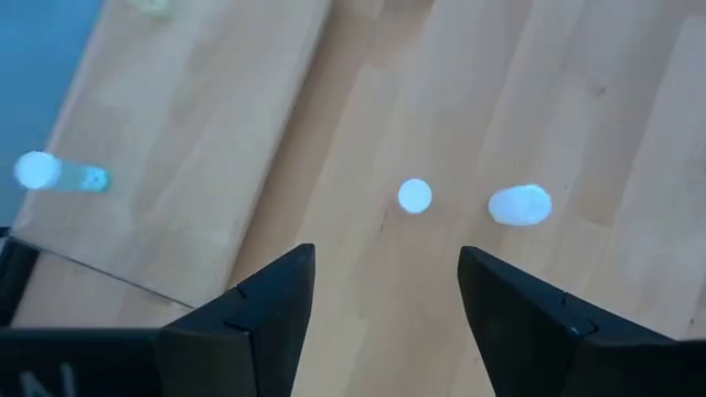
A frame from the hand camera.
- Relative to where the hand is now, is the small bottle at [45, 172] left or right?
- Left
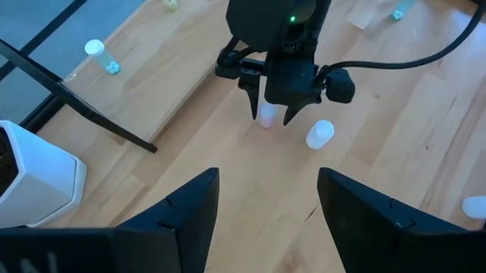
- Relative to where the hand is now, is the small bottle at [95, 50] left or right?
- Left
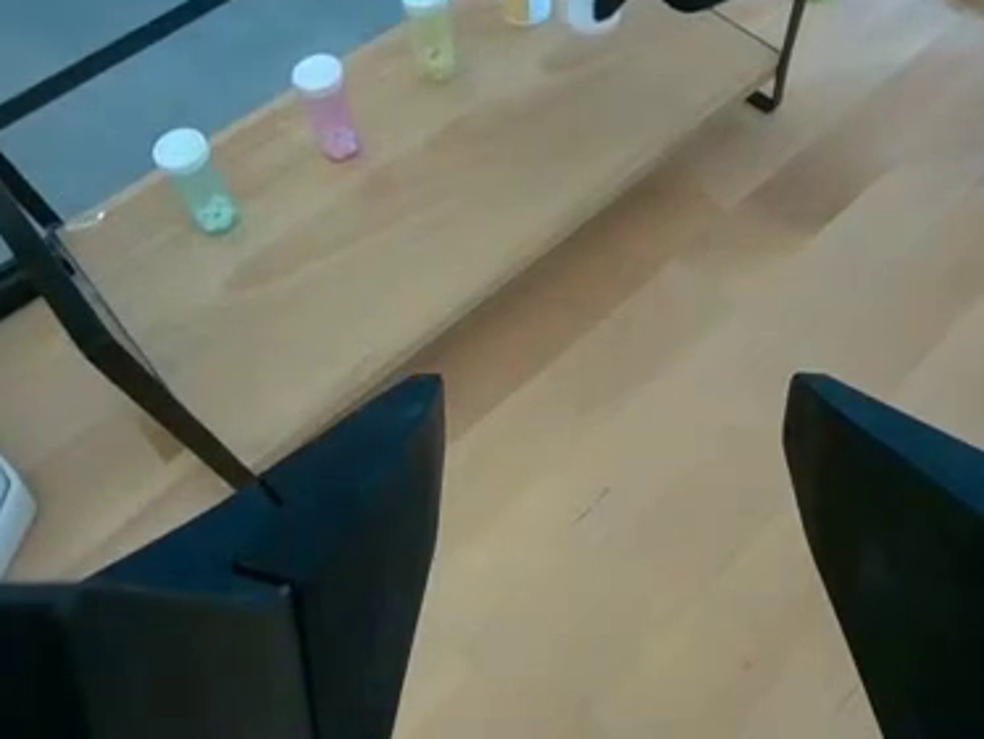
- Relative to where the hand is now, is the small bottle at [319, 72] left or right?
- Left
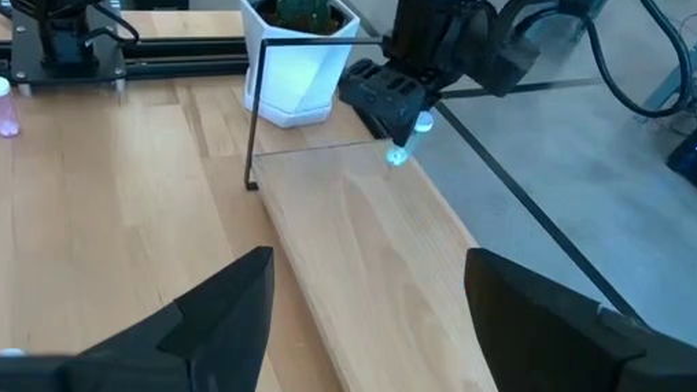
- Relative to where the hand is now, is the paler wooden board at [375, 236] left or right?
- Right
